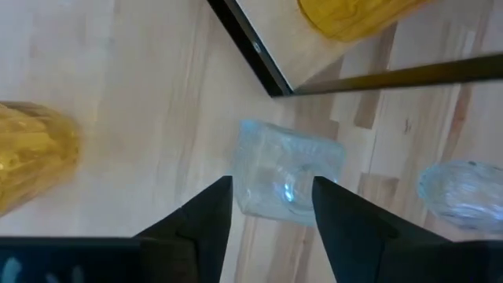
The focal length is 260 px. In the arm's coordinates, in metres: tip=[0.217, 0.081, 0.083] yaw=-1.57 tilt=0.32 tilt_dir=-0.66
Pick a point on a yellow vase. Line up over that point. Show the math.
Yellow vase: at (348, 20)
Spot straight below the gripper: (247, 160)
Gap right in the picture ≈ 0.050 m
Gap up in the picture ≈ 0.084 m
Picture right, in the arm's axes = (cos(yaw), sin(yaw)) = (cos(-1.57), sin(-1.57)) = (0.001, -1.000)
Picture up, in the arm's axes = (-sin(yaw), cos(yaw)) = (1.000, 0.001)
Move = gap right × picture right + gap up × picture up = 0.050 × (0.001, -1.000) + 0.084 × (1.000, 0.001) = (0.084, -0.050) m
Goal = tip + move = (0.217, 0.081) + (0.084, -0.050) = (0.301, 0.031) m
Distance to move = √(0.084² + (-0.050)²) = 0.098 m
Lined up before the move (within 0.02 m)? 0.098 ≥ 0.02, so no
